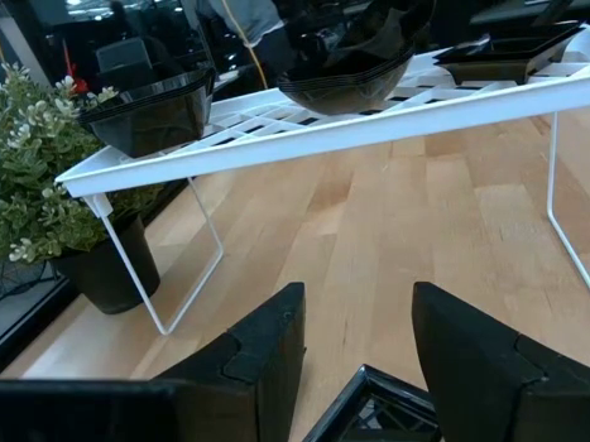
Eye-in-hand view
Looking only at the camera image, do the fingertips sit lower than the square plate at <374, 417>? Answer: No
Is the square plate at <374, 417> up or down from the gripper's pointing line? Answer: Down
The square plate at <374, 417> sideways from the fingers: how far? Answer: Right by 2 centimetres
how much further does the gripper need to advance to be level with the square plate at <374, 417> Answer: 9 centimetres
